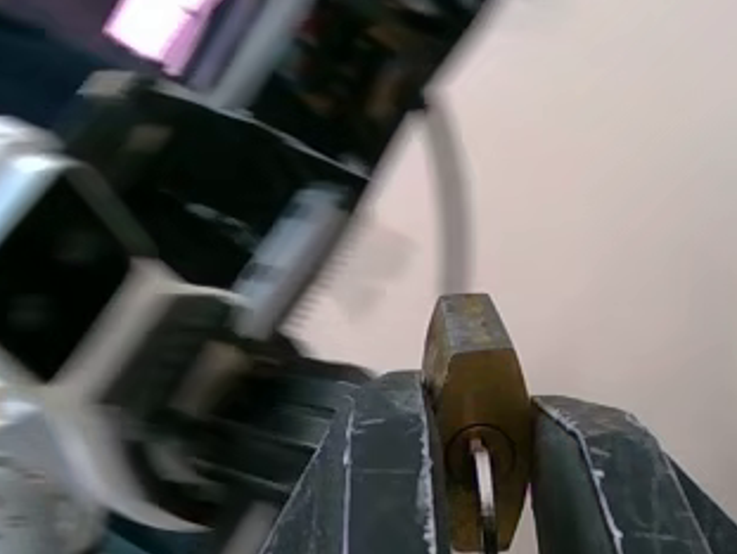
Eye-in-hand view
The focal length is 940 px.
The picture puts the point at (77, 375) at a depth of 7 inches.
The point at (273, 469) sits 7 inches from the camera.
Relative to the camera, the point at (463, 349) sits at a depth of 4 inches.
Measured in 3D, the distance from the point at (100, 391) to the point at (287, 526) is 5 inches.
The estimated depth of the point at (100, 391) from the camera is 7 inches.
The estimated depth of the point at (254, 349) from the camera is 8 inches.
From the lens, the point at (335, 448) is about 3 inches away.
